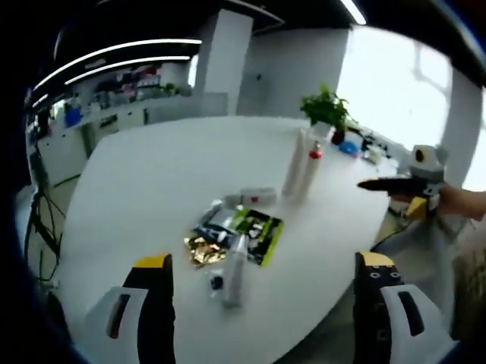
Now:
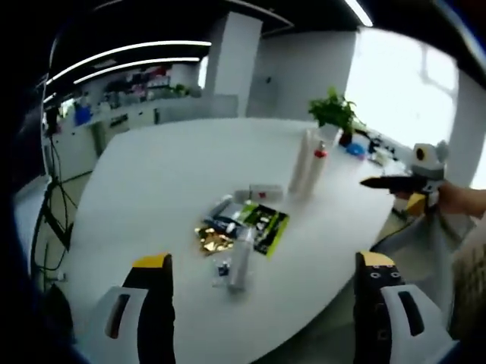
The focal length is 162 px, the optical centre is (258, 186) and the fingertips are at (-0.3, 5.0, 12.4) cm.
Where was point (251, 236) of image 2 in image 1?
[244, 246]
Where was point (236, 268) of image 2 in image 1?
[230, 283]
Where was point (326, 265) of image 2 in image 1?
[324, 271]
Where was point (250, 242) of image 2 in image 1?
[243, 253]
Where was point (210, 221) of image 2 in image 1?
[200, 230]
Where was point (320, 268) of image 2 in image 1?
[318, 274]
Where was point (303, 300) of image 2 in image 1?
[302, 310]
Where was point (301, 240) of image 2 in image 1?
[298, 245]
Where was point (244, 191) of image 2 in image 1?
[235, 196]
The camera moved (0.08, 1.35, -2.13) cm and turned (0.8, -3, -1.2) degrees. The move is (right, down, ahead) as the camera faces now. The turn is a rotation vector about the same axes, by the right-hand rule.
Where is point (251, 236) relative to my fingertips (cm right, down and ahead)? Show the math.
In image 1: (244, 246)
Lens distortion: too large to triangulate
Estimated depth ≈ 26.5 cm
Right of the camera ≈ -1.1 cm
Down from the camera ≈ 8.4 cm
Offset = (right, down, depth) − fingertips = (-1.1, 8.4, 26.5) − (-0.3, 5.0, 12.4) = (-0.8, 3.4, 14.1) cm
Between the fingers? no
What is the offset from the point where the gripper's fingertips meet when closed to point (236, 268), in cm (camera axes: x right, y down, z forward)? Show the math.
In image 1: (230, 283)
Lens distortion: too large to triangulate
Estimated depth ≈ 20.4 cm
Right of the camera ≈ -3.1 cm
Down from the camera ≈ 11.5 cm
Offset = (right, down, depth) − fingertips = (-3.1, 11.5, 20.4) − (-0.3, 5.0, 12.4) = (-2.8, 6.5, 8.0) cm
Between the fingers? no
